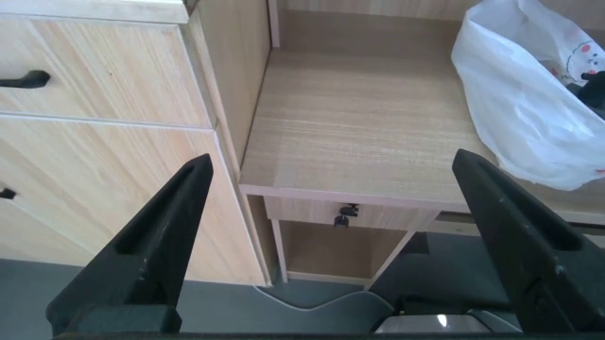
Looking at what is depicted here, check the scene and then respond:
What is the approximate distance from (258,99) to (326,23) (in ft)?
0.902

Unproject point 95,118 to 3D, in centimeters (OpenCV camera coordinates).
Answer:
(-23.4, -6.7, 36.2)

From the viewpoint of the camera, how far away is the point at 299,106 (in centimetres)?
53.9

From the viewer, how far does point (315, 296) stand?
1.055 m

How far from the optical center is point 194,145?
0.390 metres

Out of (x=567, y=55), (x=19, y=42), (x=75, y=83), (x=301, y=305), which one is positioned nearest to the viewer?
(x=19, y=42)

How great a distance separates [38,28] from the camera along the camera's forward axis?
0.270m

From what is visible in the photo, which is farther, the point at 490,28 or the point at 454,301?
the point at 454,301

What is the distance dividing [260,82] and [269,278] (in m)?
0.615

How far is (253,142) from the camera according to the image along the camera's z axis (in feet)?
1.622

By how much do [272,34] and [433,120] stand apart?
337mm

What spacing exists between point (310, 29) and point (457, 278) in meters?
0.943

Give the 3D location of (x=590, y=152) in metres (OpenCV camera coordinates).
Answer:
(0.365, -0.030, 0.390)

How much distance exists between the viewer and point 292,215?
1.811 feet

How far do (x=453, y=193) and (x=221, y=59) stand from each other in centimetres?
35.8

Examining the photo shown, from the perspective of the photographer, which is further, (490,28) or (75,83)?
(490,28)

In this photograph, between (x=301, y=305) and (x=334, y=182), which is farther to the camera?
(x=301, y=305)

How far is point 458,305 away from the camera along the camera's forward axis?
103.6cm

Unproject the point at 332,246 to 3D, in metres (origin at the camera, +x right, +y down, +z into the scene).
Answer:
(0.107, 0.226, 1.018)

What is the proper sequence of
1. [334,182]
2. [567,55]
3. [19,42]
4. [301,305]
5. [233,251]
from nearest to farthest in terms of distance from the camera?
[19,42]
[334,182]
[567,55]
[233,251]
[301,305]

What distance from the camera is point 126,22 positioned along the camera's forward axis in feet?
0.840

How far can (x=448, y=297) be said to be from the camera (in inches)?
41.36

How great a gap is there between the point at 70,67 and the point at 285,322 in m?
0.928
